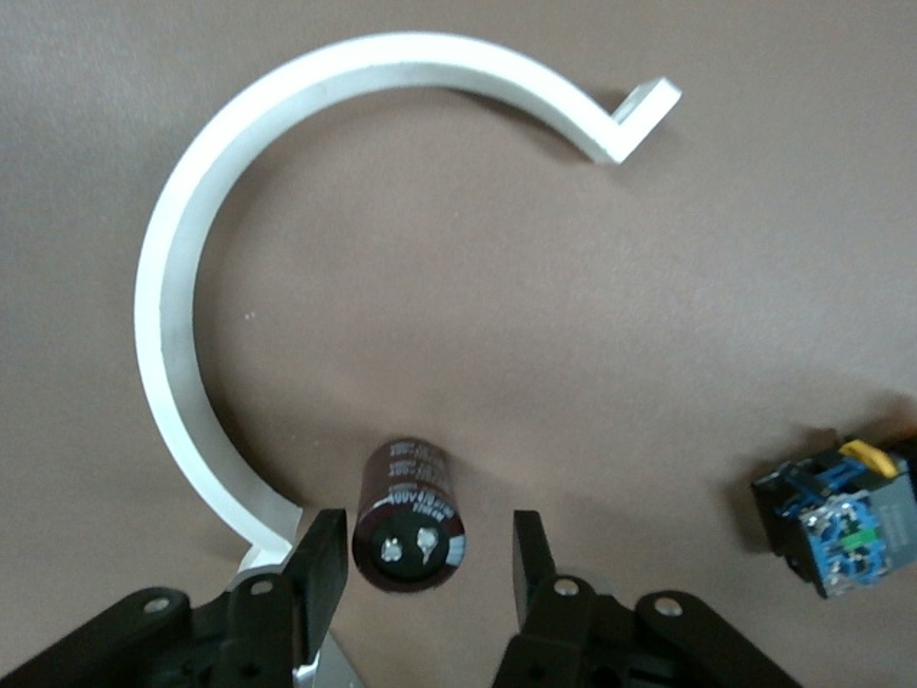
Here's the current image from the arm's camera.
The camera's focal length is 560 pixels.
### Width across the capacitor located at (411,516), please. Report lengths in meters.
0.027 m

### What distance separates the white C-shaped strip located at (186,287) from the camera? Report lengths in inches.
6.2 in

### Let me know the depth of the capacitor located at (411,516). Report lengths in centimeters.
14.0 cm

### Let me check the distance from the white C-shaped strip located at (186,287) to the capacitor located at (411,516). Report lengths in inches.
3.6 in

